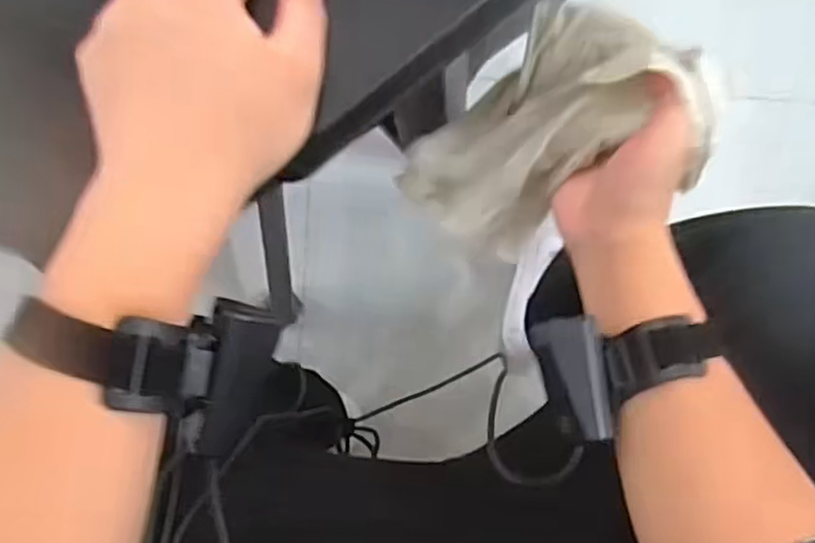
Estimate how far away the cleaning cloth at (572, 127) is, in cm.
46.9
